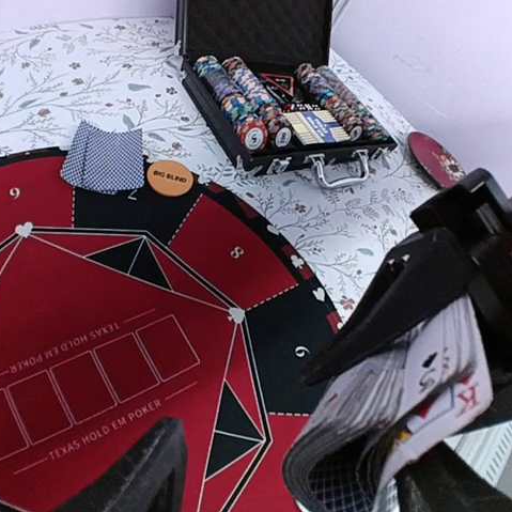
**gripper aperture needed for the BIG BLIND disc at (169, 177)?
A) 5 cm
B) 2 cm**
A)

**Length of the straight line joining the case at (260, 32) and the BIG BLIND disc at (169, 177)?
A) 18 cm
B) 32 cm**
B)

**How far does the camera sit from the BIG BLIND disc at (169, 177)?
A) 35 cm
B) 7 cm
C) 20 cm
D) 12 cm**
A)

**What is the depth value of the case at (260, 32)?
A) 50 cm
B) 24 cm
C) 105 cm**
A)

